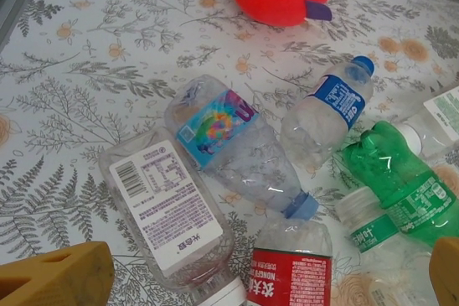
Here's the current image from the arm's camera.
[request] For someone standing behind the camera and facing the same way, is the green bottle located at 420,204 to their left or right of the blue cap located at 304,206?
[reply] Right.
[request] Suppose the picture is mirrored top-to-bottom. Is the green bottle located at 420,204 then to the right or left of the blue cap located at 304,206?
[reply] Right.
